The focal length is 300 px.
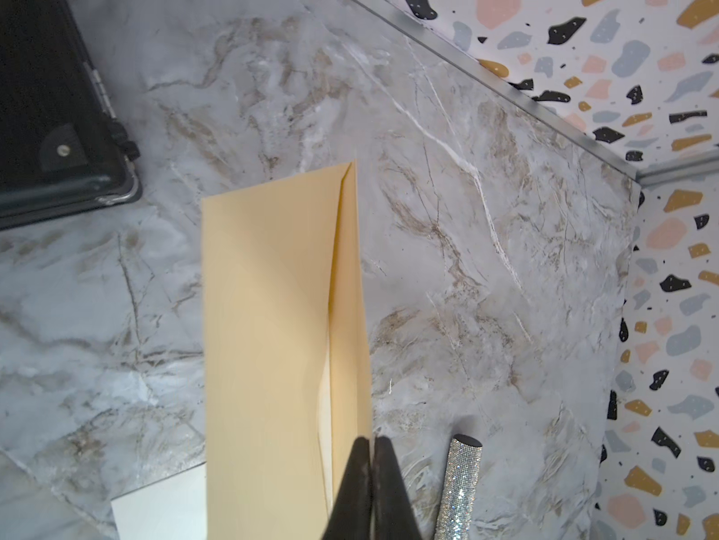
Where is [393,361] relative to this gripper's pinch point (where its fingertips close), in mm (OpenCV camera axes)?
(37, 51, 271)

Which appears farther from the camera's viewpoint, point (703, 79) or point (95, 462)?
point (703, 79)

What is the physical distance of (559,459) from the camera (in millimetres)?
482

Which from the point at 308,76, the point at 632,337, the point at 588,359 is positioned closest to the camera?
the point at 308,76

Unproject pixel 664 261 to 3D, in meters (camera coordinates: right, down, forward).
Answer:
(0.580, -0.015, 0.545)

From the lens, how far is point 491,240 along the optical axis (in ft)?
1.38

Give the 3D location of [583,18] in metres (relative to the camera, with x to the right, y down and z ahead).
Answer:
(0.257, -0.269, 0.343)

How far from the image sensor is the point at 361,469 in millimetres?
74

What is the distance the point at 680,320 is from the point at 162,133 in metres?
0.81

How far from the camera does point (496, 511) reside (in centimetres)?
42.9

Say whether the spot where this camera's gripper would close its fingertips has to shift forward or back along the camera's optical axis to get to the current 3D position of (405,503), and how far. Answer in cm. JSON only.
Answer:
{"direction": "back", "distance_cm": 3.0}

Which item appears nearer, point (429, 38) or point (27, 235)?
point (27, 235)

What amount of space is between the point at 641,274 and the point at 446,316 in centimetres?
48.1

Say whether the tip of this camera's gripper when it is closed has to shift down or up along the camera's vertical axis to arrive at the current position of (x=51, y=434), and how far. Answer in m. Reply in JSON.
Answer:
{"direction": "down", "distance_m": 0.070}

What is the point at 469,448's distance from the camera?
368 millimetres

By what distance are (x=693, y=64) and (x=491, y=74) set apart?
24.0 cm

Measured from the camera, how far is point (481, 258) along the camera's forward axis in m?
0.41

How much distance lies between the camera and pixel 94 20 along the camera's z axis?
0.26 metres

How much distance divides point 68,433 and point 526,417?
54.4cm

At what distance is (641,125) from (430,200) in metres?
0.41

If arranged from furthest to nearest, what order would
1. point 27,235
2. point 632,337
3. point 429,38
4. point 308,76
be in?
1. point 632,337
2. point 429,38
3. point 308,76
4. point 27,235

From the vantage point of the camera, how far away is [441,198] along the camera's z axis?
0.39m

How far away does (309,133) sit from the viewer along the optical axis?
327mm

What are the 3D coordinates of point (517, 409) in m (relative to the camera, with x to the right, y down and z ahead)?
(0.243, 0.200, 0.443)

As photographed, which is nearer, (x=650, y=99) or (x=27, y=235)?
(x=27, y=235)

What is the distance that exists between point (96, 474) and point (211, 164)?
0.27 m

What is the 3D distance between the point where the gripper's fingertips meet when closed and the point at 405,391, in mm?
296
